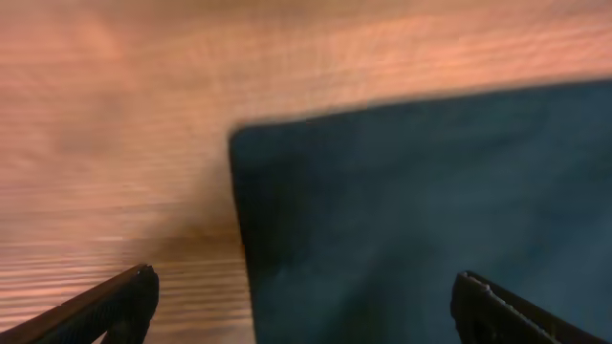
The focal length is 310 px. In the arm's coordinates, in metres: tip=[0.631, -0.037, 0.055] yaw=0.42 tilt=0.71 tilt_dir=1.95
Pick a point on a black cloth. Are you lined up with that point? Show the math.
Black cloth: at (398, 195)
Spot straight below the gripper: (300, 271)
Offset right in the picture ≈ 0.049 m
Offset up in the picture ≈ 0.037 m
Picture right, in the arm's axes = (cos(yaw), sin(yaw)) = (cos(0.42), sin(0.42)) = (0.913, 0.408)
Picture up, in the arm's axes = (-sin(yaw), cos(yaw)) = (-0.408, 0.913)
Move = offset right × picture right + offset up × picture up = 0.049 × (0.913, 0.408) + 0.037 × (-0.408, 0.913) = (0.030, 0.054) m
Target = tip + move = (0.631, -0.037) + (0.030, 0.054) = (0.661, 0.017) m
Length of the move = √(0.030² + 0.054²) = 0.062 m
Lined up (within 0.02 m)? 0.062 ≥ 0.02, so no
